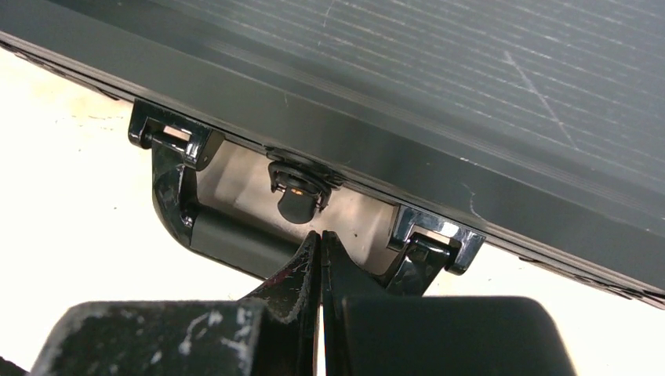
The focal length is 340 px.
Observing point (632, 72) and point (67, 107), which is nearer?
point (632, 72)

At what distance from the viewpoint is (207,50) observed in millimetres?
89

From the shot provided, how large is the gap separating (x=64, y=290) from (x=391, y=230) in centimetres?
18.2

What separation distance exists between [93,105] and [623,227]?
0.242 m

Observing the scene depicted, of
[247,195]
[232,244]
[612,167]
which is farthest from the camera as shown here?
[247,195]

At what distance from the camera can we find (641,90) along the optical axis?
8.7cm

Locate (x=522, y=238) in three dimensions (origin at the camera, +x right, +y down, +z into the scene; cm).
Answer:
(5.4, 1.4, 9.5)

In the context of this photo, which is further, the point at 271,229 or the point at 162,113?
the point at 271,229

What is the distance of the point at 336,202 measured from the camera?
0.184m

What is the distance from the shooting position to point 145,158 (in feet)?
0.617

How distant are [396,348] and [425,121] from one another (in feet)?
0.219

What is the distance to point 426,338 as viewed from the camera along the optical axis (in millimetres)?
31

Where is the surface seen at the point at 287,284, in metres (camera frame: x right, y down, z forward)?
(-0.012, 0.024, 0.086)

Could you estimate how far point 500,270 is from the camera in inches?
7.04

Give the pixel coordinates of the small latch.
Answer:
(296, 196)

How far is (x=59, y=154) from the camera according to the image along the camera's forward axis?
0.190 m

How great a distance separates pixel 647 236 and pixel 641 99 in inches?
1.39

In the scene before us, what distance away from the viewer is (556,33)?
8.9 cm
